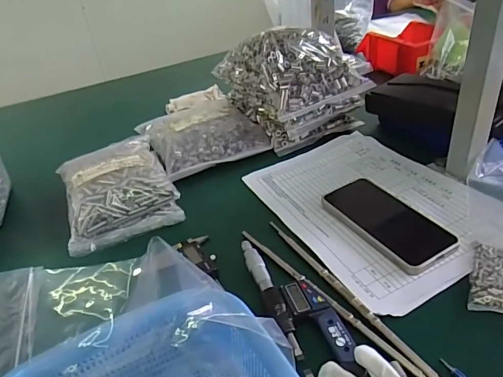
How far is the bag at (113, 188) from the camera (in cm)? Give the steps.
Edge pixels: (68, 252), (184, 211)
Physical size ≈ 16.9 cm
Size in the image = √((184 - 68)² + (252 - 211)²) = 123 px
Focal length ≈ 410 px
Distance = focal length · physical size / size in the image = 410 · 16.9 / 123 = 56.3 cm
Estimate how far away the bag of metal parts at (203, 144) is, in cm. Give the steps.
Edge pixels: (135, 128), (270, 148)
Physical size ≈ 22.8 cm
Size in the image = √((270 - 135)² + (148 - 128)²) = 136 px
Distance = focal length · physical size / size in the image = 410 · 22.8 / 136 = 68.7 cm
